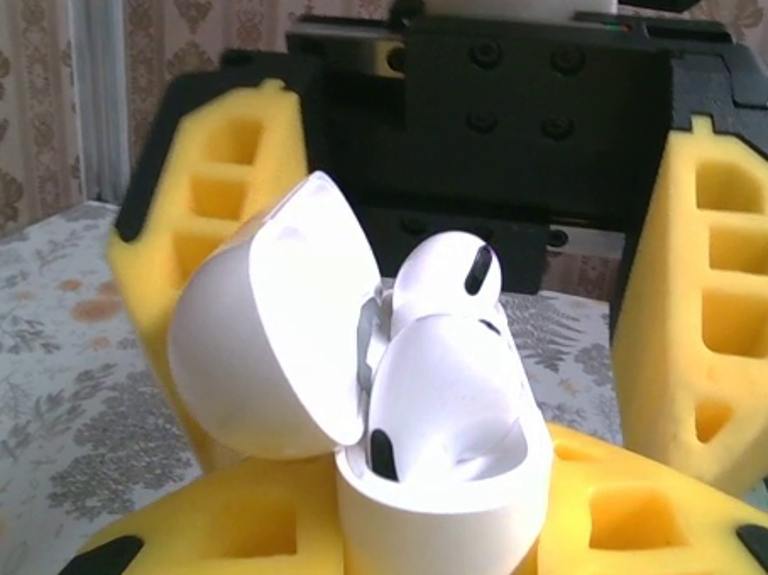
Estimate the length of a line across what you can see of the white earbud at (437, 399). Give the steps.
Physical size: about 1.6 cm
Endpoints: (371, 399), (526, 399)
Apparent size = 526 - 371 = 155 px
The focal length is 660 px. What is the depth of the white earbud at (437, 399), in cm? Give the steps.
Depth = focal length * physical size / apparent size = 660 * 1.6 / 155 = 6.8 cm
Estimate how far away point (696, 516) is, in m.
0.07
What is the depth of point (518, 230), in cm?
15.3
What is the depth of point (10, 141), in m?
0.70
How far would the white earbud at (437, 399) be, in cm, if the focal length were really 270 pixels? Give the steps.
Depth = focal length * physical size / apparent size = 270 * 1.6 / 155 = 2.8 cm
